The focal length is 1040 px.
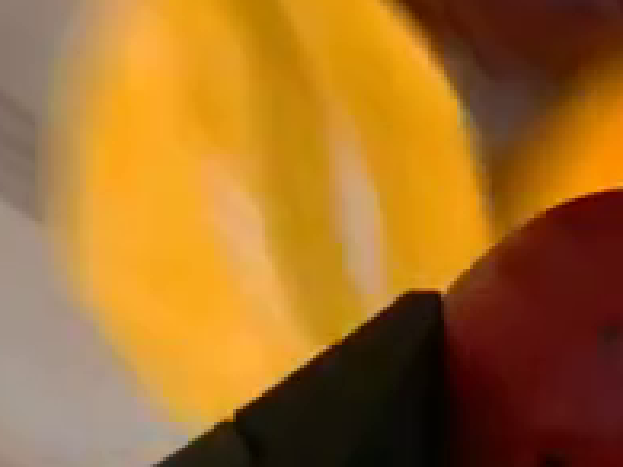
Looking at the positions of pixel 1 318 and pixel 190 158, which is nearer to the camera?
pixel 190 158

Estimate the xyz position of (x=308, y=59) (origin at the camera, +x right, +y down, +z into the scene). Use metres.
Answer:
(0.000, -0.028, 0.169)

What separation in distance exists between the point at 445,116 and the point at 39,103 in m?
0.096

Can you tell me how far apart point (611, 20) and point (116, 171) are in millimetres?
83

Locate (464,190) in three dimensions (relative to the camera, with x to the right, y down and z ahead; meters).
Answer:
(0.026, -0.007, 0.174)

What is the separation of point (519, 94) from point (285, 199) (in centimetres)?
4.4

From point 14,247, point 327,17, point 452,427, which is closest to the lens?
point 452,427

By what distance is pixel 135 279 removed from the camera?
7.18 inches

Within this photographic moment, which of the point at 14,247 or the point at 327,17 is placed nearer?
the point at 327,17

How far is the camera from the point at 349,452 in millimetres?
73

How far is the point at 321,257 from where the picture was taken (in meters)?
0.179

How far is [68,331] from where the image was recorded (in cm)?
24.8

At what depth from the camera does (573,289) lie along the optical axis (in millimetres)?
86

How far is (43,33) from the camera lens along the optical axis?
22.4 cm

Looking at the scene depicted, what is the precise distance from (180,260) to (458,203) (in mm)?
47

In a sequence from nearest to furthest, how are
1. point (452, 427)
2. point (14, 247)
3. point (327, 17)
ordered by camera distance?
point (452, 427) → point (327, 17) → point (14, 247)

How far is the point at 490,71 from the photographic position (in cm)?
17.5

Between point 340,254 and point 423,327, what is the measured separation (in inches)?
3.27

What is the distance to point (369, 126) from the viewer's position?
0.564 ft

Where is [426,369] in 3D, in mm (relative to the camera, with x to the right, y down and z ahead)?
(10, 12, 92)

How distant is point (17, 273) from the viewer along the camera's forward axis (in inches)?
9.56
